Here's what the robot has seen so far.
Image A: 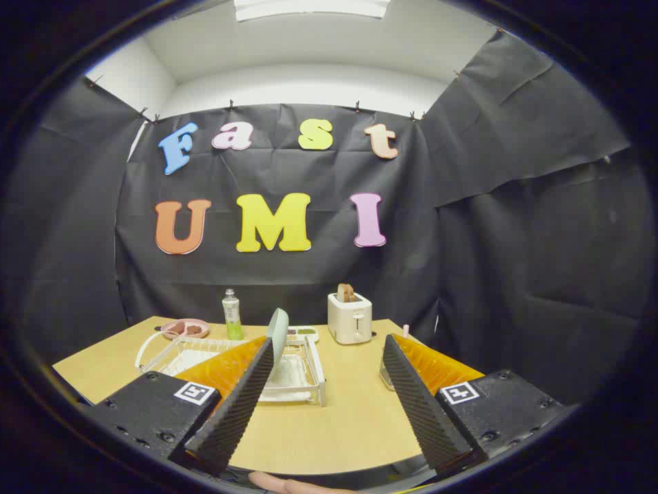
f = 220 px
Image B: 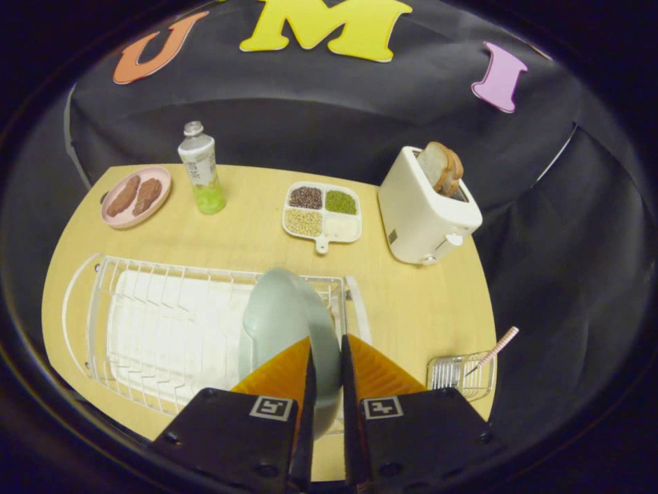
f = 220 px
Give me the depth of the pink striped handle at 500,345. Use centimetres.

Approximately 22.3 centimetres.

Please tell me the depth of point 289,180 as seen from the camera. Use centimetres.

Approximately 54.8 centimetres.

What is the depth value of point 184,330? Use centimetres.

Approximately 27.9 centimetres.

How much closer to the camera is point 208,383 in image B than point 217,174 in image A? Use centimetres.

69.4 centimetres.

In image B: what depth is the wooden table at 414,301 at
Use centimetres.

Approximately 43.2 centimetres.

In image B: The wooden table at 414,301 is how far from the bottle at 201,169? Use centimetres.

Approximately 50.7 centimetres.

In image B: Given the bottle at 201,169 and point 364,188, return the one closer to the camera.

The bottle at 201,169.

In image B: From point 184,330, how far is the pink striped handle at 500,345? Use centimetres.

Approximately 50.1 centimetres.

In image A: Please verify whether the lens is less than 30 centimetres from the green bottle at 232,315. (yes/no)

No.

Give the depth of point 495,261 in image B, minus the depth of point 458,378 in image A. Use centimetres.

65.3 centimetres.

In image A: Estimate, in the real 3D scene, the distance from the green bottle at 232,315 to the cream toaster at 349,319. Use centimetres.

Approximately 41.6 centimetres.

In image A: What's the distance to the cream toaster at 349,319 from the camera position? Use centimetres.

Approximately 69.1 centimetres.

